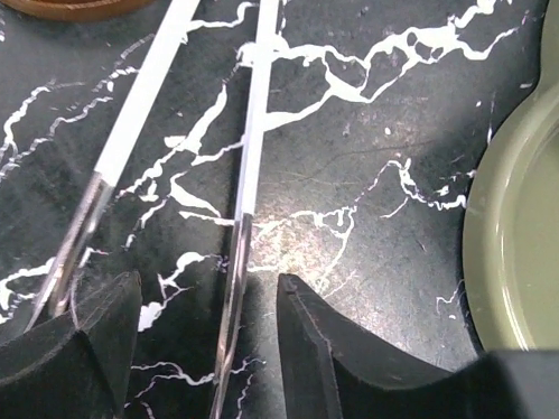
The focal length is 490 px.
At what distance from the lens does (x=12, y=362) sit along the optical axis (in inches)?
2.93

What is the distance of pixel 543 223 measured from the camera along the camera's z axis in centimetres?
20.0

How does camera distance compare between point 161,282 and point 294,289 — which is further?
point 161,282

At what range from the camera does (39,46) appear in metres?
0.18

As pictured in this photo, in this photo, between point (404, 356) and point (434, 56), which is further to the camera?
point (434, 56)

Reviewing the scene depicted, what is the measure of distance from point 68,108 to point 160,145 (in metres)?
0.04

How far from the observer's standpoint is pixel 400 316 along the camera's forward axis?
188 mm

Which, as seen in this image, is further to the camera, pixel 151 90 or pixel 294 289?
pixel 151 90

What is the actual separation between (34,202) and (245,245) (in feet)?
0.26

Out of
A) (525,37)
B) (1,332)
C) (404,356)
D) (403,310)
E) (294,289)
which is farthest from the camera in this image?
(525,37)

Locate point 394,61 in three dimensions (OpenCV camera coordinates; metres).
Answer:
(0.045, -0.059, 0.200)

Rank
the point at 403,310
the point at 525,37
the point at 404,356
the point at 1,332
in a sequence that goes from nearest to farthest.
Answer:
the point at 404,356, the point at 1,332, the point at 403,310, the point at 525,37

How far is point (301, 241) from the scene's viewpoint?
185 millimetres

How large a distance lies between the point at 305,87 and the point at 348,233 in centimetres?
5.9

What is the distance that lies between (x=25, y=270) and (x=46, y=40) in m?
0.09

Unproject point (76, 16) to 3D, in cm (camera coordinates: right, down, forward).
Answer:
(-7.6, -7.3, 17.7)

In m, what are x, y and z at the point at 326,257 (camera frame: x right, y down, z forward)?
(0.017, 0.018, 0.186)

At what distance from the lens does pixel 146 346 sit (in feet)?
0.56

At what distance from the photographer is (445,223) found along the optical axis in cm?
19.5

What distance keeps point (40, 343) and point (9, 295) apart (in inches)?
3.81

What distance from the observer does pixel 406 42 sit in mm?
202

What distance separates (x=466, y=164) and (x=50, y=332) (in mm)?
166

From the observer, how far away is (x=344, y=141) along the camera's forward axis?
19.3 centimetres
